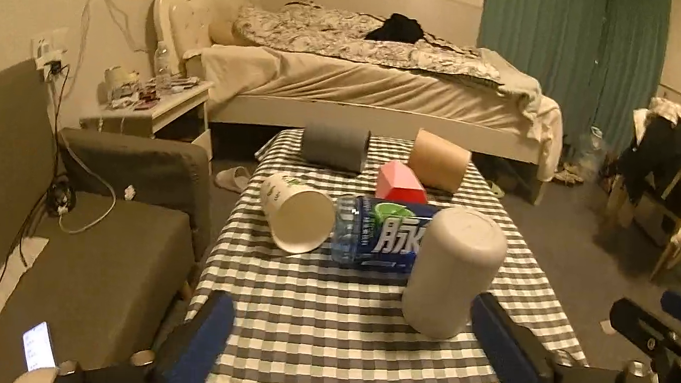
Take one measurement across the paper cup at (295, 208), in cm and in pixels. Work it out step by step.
True size: about 7.0 cm
Endpoints: (277, 247), (307, 185)
Apparent size = sqrt((307 - 277)^2 + (247 - 185)^2) = 69 px
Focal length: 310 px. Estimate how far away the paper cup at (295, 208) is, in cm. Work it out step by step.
Depth = focal length * true size / apparent size = 310 * 7.0 / 69 = 31.4 cm
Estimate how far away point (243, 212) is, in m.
0.362
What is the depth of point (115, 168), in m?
0.642
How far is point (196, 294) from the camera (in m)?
0.253
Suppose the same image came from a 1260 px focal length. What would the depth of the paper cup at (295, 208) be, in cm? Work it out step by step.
Depth = focal length * true size / apparent size = 1260 * 7.0 / 69 = 127.8 cm
